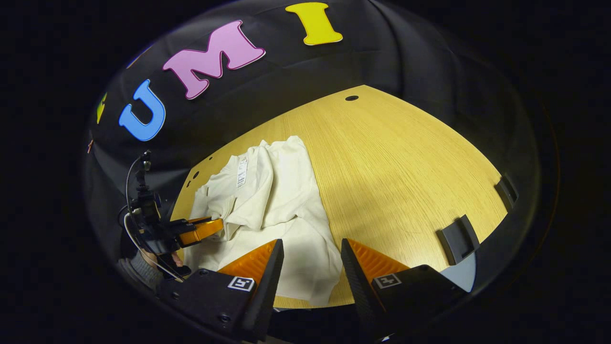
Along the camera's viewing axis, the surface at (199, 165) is 742 millimetres out.
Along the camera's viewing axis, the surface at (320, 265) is 182 millimetres out.
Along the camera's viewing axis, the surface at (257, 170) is 379 millimetres out.
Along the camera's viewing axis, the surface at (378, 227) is 196 millimetres out.
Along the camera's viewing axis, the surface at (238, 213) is 259 millimetres out.
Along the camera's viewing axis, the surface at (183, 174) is 749 millimetres out.
